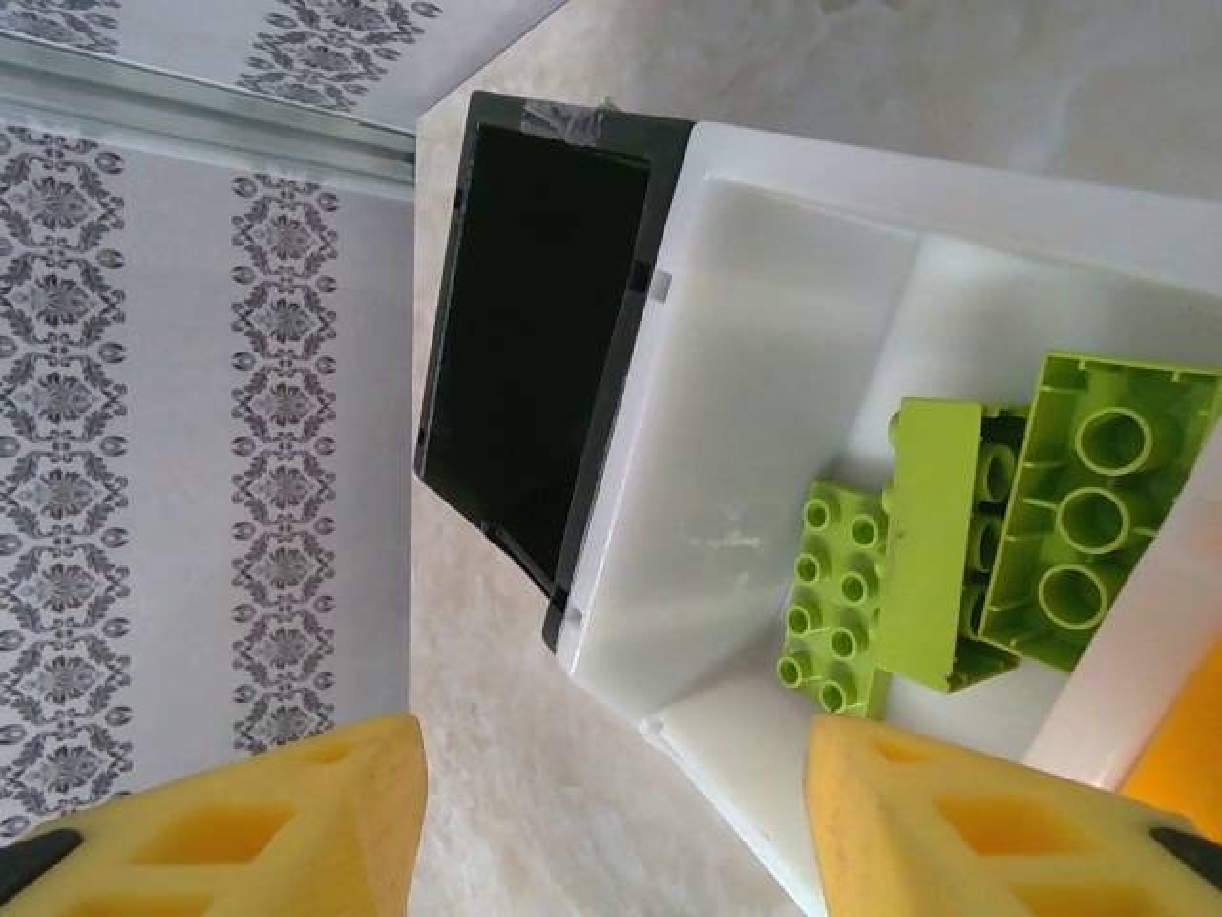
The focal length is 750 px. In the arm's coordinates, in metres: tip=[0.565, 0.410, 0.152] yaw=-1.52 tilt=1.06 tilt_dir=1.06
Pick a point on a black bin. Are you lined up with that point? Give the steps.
Black bin: at (545, 308)
Spot straight below the gripper: (1057, 643)
Offset right in the image: about -0.152 m
Offset up in the image: about 0.097 m
Image right, in the arm's axes = (cos(yaw), sin(yaw)) = (cos(-1.52), sin(-1.52)) = (0.051, -0.999)
Image up, in the arm's axes = (-sin(yaw), cos(yaw)) = (0.999, 0.051)
Move = offset right * image right + offset up * image up = -0.152 * (0.051, -0.999) + 0.097 * (0.999, 0.051) = (0.089, 0.157) m
Target = tip + move = (0.565, 0.410) + (0.089, 0.157) = (0.654, 0.567) m
Distance to move = sqrt(0.089^2 + 0.157^2) = 0.180 m
Lined up (within 0.02 m)? 0.180 >= 0.02, so no
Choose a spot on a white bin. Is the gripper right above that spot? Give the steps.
White bin: at (764, 344)
Spot straight below the gripper: (1057, 643)
Offset right in the image: about -0.055 m
Offset up in the image: about 0.068 m
Image right, in the arm's axes = (cos(yaw), sin(yaw)) = (cos(-1.52), sin(-1.52)) = (0.051, -0.999)
Image up, in the arm's axes = (-sin(yaw), cos(yaw)) = (0.999, 0.051)
Move = offset right * image right + offset up * image up = -0.055 * (0.051, -0.999) + 0.068 * (0.999, 0.051) = (0.065, 0.058) m
Target = tip + move = (0.565, 0.410) + (0.065, 0.058) = (0.630, 0.468) m
Distance to move = sqrt(0.065^2 + 0.058^2) = 0.087 m
Lined up (within 0.02 m)? 0.087 >= 0.02, so no
